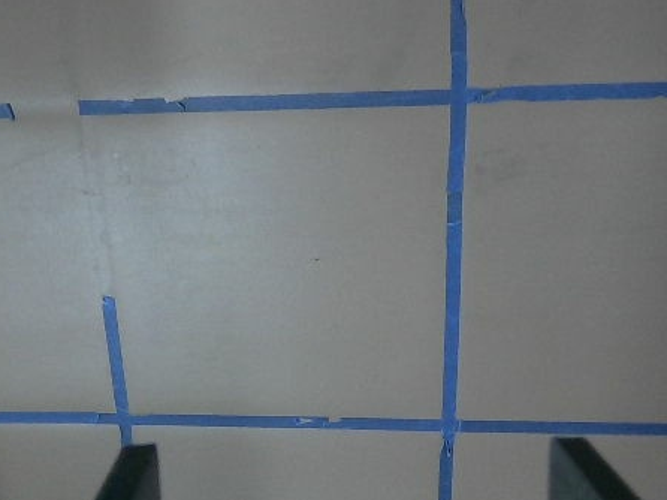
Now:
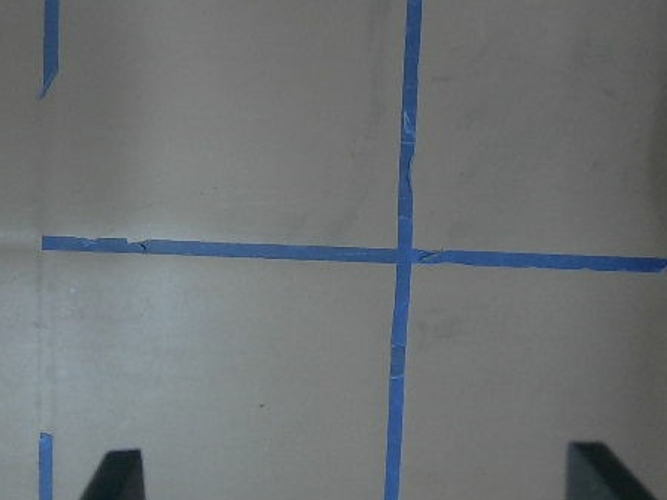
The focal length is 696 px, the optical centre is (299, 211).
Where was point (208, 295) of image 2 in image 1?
[253, 151]
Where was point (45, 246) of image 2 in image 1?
[82, 111]
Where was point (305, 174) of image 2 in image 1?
[347, 13]
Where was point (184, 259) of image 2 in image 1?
[225, 116]
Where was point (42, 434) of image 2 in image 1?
[104, 297]
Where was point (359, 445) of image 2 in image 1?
[417, 293]
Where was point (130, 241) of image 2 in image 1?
[168, 101]
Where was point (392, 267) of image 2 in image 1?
[446, 109]
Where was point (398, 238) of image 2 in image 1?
[452, 77]
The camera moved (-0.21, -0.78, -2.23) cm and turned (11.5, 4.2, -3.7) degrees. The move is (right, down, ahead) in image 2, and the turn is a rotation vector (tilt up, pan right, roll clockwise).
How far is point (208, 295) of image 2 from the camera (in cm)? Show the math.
Match in image 1: (253, 151)
Lens distortion: small
With the camera's turn undone = (253, 151) rotated by (-11.5, -4.2, 3.7) degrees = (201, 287)
Shift in y = 287 - 295 = -8 px, too small to triangulate
Depth by eye ≈ 47.9 cm
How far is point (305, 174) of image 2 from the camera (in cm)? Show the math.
Match in image 1: (347, 13)
Lens distortion: small
With the camera's turn undone = (347, 13) rotated by (-11.5, -4.2, 3.7) degrees = (303, 160)
Shift in y = 160 - 174 = -14 px
Pixels from centre = 160 - 211 = -51 px
Depth = (focal length · move down - pixels from centre · move ahead) / shift = (696 · (-0.78) - (-51) · (-2.23)) / (-14) = (-542.88 - 113.73) / (-14) = -656.61 / (-14) = 46.9 cm
